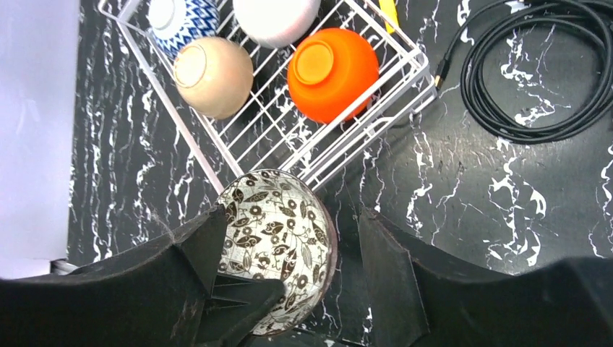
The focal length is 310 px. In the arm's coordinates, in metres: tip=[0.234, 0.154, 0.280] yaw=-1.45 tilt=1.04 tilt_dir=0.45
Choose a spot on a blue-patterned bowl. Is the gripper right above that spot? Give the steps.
Blue-patterned bowl: pixel (183, 19)
Spot straight below the gripper: (403, 206)
Offset right in the picture ≈ -0.273 m
Offset up in the picture ≈ 0.268 m
Picture right, in the arm's axes = (cos(yaw), sin(yaw)) = (cos(-1.45), sin(-1.45)) = (0.121, -0.993)
Picture up, in the arm's axes = (-sin(yaw), cos(yaw)) = (0.993, 0.121)
Move = offset right · picture right + offset up · picture up = -0.273 · (0.121, -0.993) + 0.268 · (0.993, 0.121) = (0.233, 0.304) m
Target = tip + move = (0.234, 0.154) + (0.233, 0.304) = (0.467, 0.458) m
Distance to move = √(0.233² + 0.304²) = 0.383 m
Lined up (within 0.02 m)? 0.383 ≥ 0.02, so no
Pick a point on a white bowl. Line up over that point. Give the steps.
White bowl: pixel (275, 21)
Spot straight below the gripper: (403, 206)
Offset right in the picture ≈ -0.122 m
Offset up in the picture ≈ 0.223 m
Picture right, in the arm's axes = (cos(yaw), sin(yaw)) = (cos(-1.45), sin(-1.45)) = (0.121, -0.993)
Picture up, in the arm's axes = (-sin(yaw), cos(yaw)) = (0.993, 0.121)
Move = offset right · picture right + offset up · picture up = -0.122 · (0.121, -0.993) + 0.223 · (0.993, 0.121) = (0.207, 0.148) m
Target = tip + move = (0.234, 0.154) + (0.207, 0.148) = (0.441, 0.302) m
Distance to move = √(0.207² + 0.148²) = 0.254 m
Lined up to begin with (within 0.02 m)? 0.254 ≥ 0.02, so no
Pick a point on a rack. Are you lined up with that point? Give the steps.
Rack: pixel (269, 137)
Spot straight below the gripper: (403, 206)
Offset right in the picture ≈ -0.194 m
Offset up in the picture ≈ 0.106 m
Picture right, in the arm's axes = (cos(yaw), sin(yaw)) = (cos(-1.45), sin(-1.45)) = (0.121, -0.993)
Picture up, in the arm's axes = (-sin(yaw), cos(yaw)) = (0.993, 0.121)
Move = offset right · picture right + offset up · picture up = -0.194 · (0.121, -0.993) + 0.106 · (0.993, 0.121) = (0.082, 0.205) m
Target = tip + move = (0.234, 0.154) + (0.082, 0.205) = (0.316, 0.359) m
Distance to move = √(0.082² + 0.205²) = 0.221 m
Lined up (within 0.02 m)? 0.221 ≥ 0.02, so no
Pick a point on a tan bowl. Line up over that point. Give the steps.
Tan bowl: pixel (213, 65)
Spot straight below the gripper: (403, 206)
Offset right in the picture ≈ -0.208 m
Offset up in the picture ≈ 0.182 m
Picture right, in the arm's axes = (cos(yaw), sin(yaw)) = (cos(-1.45), sin(-1.45)) = (0.121, -0.993)
Picture up, in the arm's axes = (-sin(yaw), cos(yaw)) = (0.993, 0.121)
Move = offset right · picture right + offset up · picture up = -0.208 · (0.121, -0.993) + 0.182 · (0.993, 0.121) = (0.156, 0.229) m
Target = tip + move = (0.234, 0.154) + (0.156, 0.229) = (0.390, 0.383) m
Distance to move = √(0.156² + 0.229²) = 0.277 m
Lined up to begin with (within 0.02 m)? 0.277 ≥ 0.02, so no
